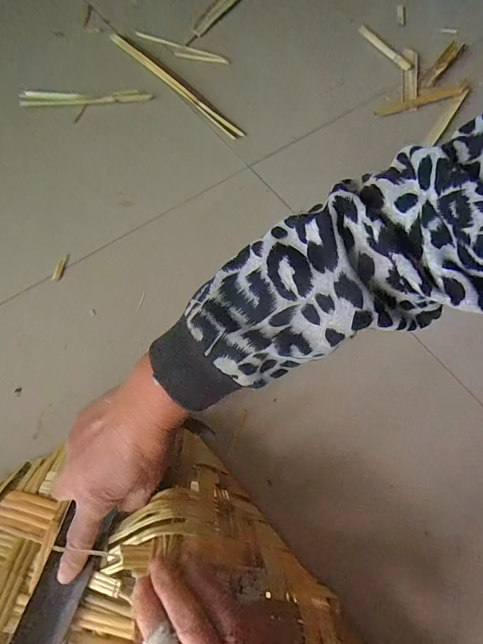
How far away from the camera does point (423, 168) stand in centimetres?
19.8

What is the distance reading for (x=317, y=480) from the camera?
1.227 ft

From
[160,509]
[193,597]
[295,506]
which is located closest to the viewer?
[193,597]

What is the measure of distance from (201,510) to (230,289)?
19.3 centimetres

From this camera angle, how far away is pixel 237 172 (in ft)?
1.72

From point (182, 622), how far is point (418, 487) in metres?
0.25

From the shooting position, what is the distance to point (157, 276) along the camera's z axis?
0.46 metres

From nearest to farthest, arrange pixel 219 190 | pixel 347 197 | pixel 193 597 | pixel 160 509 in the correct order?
1. pixel 347 197
2. pixel 193 597
3. pixel 160 509
4. pixel 219 190

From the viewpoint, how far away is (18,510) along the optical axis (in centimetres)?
33.0

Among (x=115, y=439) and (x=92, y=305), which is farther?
(x=92, y=305)

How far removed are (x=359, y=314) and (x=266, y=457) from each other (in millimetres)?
212

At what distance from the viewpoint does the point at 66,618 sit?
294mm

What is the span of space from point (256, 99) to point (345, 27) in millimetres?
188

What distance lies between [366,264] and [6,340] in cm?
39.7

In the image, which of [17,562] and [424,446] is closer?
[17,562]

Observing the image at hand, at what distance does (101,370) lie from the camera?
0.41m

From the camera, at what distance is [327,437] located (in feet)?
1.29

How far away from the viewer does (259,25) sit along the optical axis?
1.867ft

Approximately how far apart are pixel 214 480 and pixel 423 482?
0.21 metres

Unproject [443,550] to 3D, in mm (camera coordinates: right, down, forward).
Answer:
(190, 216, 354)

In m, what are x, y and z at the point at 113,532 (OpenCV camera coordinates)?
(-0.106, 0.175, 0.312)

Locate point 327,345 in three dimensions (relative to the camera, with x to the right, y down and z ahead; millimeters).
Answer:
(55, 15, 237)

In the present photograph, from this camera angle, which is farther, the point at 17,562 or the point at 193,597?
the point at 17,562
